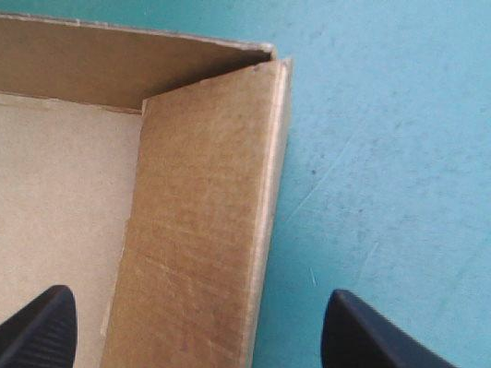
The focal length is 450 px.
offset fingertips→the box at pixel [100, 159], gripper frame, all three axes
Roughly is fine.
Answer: Left: 2 inches, up: 0 inches and forward: 6 inches
